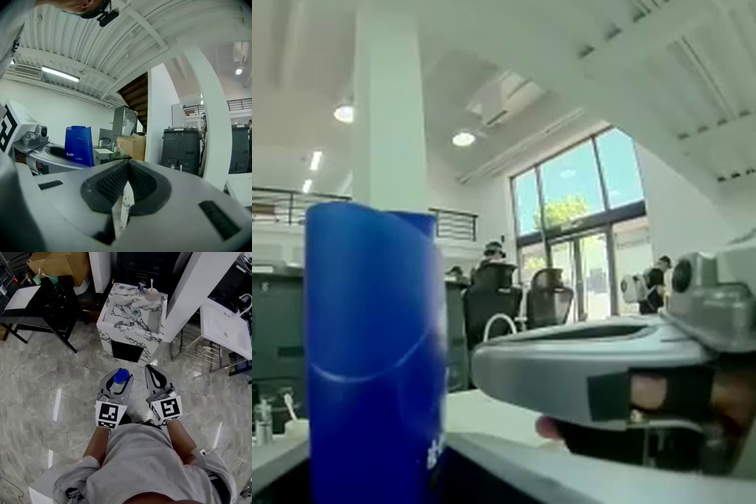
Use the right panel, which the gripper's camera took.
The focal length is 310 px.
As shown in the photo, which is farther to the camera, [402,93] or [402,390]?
[402,93]

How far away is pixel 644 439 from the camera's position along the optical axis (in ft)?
0.44

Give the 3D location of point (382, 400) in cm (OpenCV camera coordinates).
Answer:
(-2.6, 3.5, 6.2)

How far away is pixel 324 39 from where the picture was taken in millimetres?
3630

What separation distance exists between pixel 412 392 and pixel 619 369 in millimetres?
88

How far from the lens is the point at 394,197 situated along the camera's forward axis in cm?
95.9

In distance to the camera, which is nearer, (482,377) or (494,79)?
(482,377)

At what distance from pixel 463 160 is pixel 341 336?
7813 millimetres

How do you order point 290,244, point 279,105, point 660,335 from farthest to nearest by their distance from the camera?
1. point 290,244
2. point 279,105
3. point 660,335

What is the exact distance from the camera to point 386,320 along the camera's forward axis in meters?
0.06

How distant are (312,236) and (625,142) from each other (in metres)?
6.78

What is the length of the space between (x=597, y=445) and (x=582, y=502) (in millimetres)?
104

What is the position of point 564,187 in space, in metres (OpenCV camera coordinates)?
(1.330, -1.387, 7.097)

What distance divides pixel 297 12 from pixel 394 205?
14.261 ft

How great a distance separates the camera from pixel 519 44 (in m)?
1.92

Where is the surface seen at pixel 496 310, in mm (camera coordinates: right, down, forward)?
(-35, 358, 1940)

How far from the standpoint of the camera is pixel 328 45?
147.54 inches

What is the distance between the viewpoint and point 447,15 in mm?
1582

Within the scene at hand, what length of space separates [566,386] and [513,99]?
674.3 centimetres

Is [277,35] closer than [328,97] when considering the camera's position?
Yes

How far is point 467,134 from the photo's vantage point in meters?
6.96

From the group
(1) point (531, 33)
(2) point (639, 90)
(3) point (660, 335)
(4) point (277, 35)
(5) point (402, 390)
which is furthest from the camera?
(4) point (277, 35)

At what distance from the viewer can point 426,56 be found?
15.287 ft
